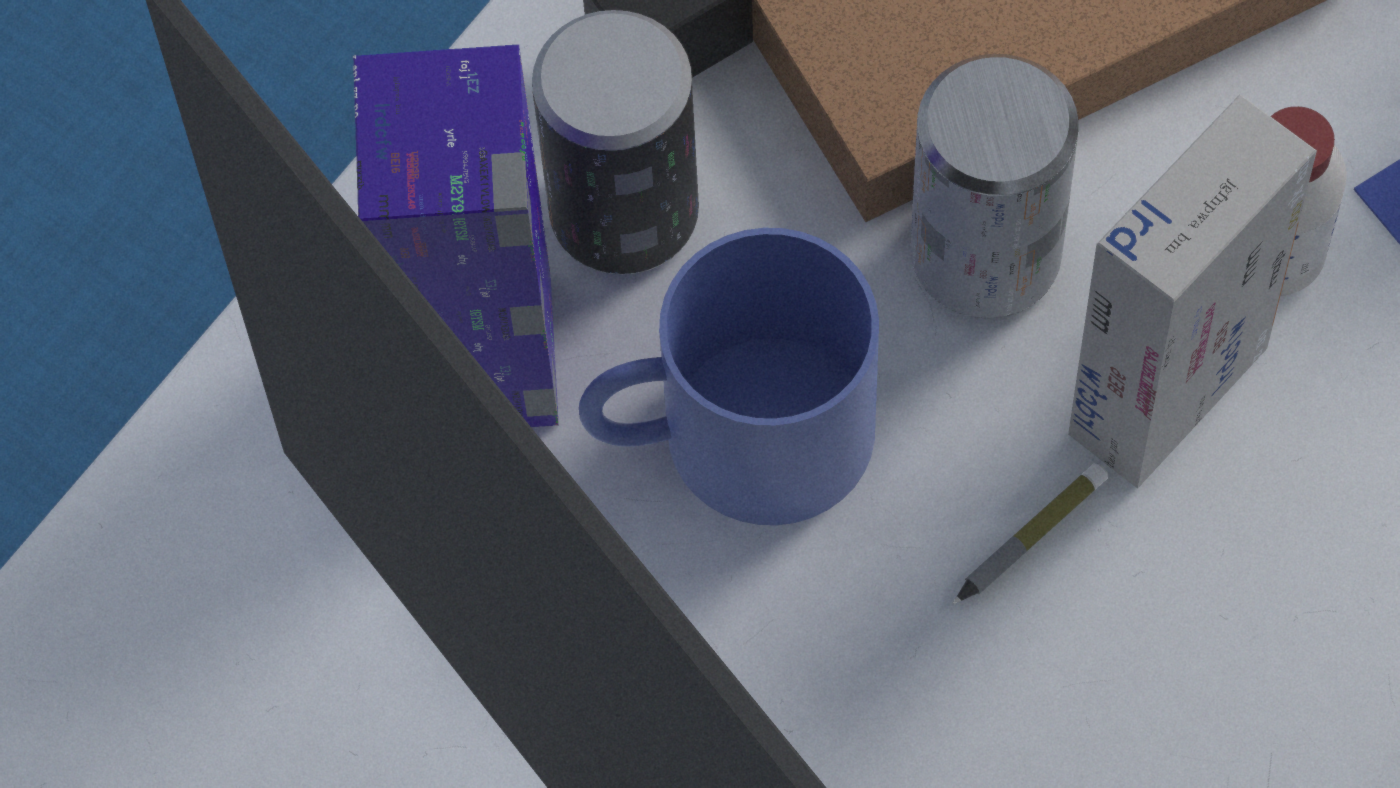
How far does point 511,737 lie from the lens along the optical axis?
1.437 m

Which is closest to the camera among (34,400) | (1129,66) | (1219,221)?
(1219,221)

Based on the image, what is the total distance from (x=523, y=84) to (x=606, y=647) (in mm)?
392

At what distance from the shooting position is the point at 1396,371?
5.393ft

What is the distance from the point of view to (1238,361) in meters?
1.620

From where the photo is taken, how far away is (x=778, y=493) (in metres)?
1.591

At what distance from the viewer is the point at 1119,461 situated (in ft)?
5.300

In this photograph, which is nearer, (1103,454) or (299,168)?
(299,168)

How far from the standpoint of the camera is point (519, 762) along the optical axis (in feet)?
5.182

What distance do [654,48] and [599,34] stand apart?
0.024 meters

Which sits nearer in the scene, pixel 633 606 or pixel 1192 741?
pixel 633 606

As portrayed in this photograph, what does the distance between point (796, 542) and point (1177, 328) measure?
211 millimetres

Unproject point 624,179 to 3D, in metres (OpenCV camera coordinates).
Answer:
(-0.031, -0.089, 1.590)

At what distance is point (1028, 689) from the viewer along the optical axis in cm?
158.7

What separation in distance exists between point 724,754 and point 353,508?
348 mm

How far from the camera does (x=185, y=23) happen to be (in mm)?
1177

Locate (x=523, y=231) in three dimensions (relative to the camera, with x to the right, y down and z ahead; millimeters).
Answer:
(-68, -63, 1478)
